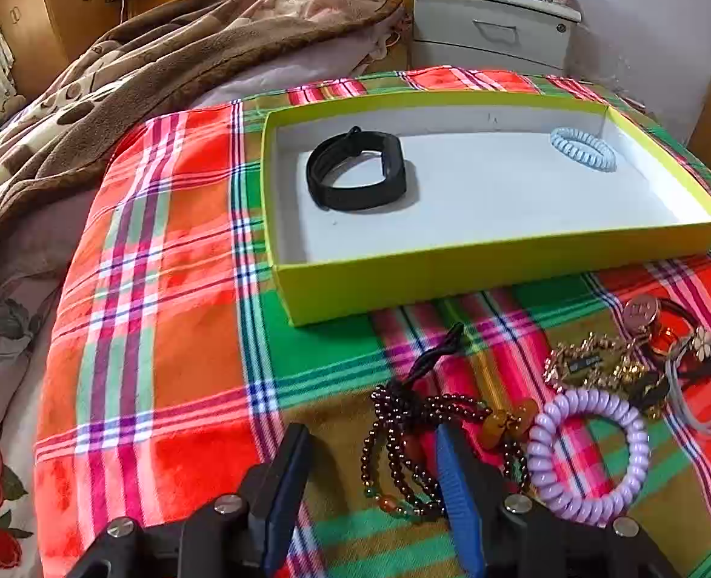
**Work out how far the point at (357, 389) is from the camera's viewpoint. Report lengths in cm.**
Along the camera's viewing axis, the point at (357, 389) is 12.9 cm out.

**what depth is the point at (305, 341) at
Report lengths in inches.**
The distance from the camera to the point at (305, 341) is 5.7 in.

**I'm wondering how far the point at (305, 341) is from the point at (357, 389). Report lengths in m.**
Measured in 3D, the distance from the point at (357, 389) to the point at (305, 341) is 0.030 m.

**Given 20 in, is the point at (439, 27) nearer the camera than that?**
No

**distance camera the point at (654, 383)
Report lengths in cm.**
From the viewpoint of this photo, the point at (654, 383) is 11.2 cm away.

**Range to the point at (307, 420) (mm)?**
Measured from the camera, the point at (307, 420) is 122 mm away.

